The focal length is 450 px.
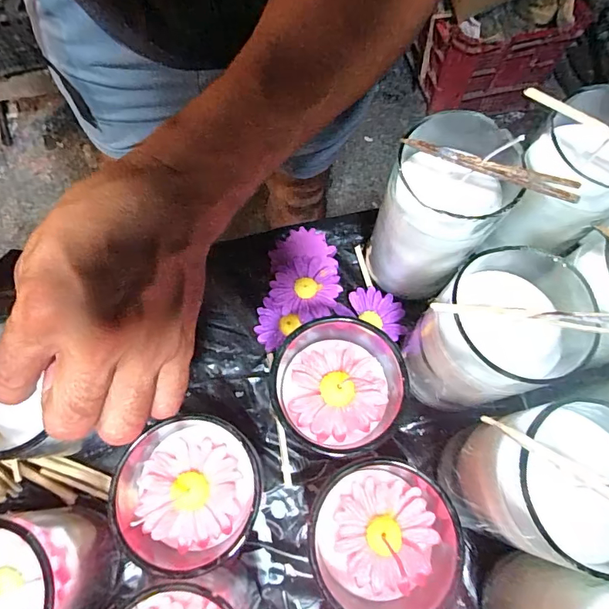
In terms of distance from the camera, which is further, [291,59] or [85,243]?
[291,59]

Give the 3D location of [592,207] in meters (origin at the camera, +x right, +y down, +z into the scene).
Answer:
(0.161, -0.054, 0.248)

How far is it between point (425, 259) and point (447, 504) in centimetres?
13.4

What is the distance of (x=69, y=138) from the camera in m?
1.26

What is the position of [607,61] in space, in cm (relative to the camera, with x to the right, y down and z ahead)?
(85.6, -68.6, 123.5)

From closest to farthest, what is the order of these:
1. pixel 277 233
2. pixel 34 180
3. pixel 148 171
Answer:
pixel 148 171
pixel 277 233
pixel 34 180

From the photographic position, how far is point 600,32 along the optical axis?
1.27m

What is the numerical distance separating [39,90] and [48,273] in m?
1.22

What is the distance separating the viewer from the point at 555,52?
1.04 meters

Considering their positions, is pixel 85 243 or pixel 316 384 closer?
pixel 85 243

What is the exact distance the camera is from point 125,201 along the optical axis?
0.20 metres

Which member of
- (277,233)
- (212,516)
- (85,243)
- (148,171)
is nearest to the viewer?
(85,243)

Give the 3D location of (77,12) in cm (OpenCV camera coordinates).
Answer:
(-21.6, -27.8, 41.3)

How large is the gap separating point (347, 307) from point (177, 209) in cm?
15.6

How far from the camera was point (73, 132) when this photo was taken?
127.3cm

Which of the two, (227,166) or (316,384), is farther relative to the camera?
(316,384)

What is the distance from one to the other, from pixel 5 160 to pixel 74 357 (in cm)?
133.6

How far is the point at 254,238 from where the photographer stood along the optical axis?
1.175 ft

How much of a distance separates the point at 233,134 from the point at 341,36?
0.08 metres

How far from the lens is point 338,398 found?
249mm

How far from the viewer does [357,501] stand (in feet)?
0.77

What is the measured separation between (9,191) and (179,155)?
1.24 meters

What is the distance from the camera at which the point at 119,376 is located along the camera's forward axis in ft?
0.67
